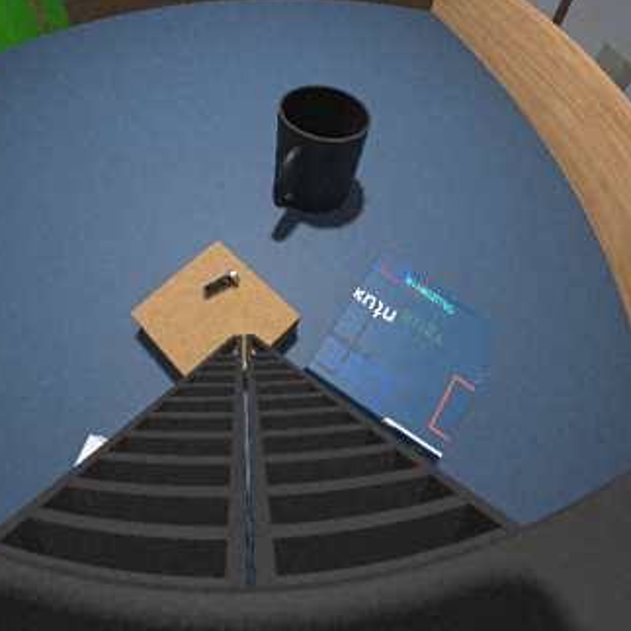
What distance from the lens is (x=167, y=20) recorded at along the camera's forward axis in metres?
0.50

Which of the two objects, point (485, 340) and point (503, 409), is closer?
point (485, 340)

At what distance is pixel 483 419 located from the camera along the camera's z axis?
1.055ft

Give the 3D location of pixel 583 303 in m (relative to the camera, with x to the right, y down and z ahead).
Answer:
(0.354, -0.007, 0.393)

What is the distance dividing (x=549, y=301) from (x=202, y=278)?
39.2 centimetres

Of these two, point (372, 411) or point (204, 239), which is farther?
point (204, 239)

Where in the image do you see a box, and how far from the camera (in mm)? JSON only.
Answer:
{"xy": [405, 356], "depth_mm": 291}

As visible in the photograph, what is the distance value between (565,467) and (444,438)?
0.635 ft

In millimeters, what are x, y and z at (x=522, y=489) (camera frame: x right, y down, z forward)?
(216, 173, 303)

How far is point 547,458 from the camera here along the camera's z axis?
31.7 cm

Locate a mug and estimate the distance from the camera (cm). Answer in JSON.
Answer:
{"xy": [319, 157], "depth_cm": 29.3}

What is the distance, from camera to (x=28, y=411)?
25.2 cm

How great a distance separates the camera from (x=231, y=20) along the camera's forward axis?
0.52 metres

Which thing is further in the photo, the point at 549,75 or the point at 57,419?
the point at 549,75

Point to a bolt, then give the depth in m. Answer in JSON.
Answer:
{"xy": [221, 282], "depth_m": 0.282}

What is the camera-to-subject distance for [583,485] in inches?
12.28

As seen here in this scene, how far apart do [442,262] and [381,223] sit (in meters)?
0.08

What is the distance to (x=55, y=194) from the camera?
33.3 cm

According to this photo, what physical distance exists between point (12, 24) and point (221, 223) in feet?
6.02

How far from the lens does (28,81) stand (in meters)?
0.41
